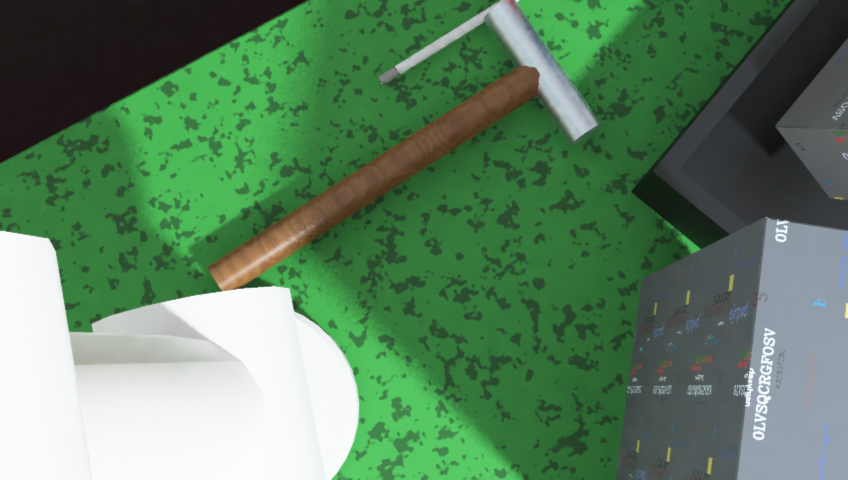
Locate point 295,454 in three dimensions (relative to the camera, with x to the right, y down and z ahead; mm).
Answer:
(-66, 111, 569)

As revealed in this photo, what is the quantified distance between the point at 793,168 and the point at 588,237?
0.154 metres

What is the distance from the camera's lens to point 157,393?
0.433 m

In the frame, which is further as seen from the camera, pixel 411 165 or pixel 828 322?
pixel 411 165

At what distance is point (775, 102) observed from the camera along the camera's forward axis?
0.792m

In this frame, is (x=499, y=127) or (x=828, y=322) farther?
(x=499, y=127)

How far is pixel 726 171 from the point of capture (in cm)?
78.5

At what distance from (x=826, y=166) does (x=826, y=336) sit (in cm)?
25.0

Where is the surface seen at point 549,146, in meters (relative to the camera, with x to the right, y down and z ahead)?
(0.090, -0.067, 0.791)

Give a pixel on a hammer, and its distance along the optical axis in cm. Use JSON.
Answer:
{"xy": [424, 147], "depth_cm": 76.4}

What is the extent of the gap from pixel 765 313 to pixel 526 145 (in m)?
0.326

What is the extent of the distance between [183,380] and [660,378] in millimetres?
315

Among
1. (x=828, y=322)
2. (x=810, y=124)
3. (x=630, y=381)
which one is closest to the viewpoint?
(x=828, y=322)

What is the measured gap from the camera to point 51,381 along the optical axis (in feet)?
1.066

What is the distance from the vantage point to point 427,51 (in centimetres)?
79.2

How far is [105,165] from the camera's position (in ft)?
2.587

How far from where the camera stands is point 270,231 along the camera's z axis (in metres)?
0.759

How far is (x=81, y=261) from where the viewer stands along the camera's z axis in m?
0.779
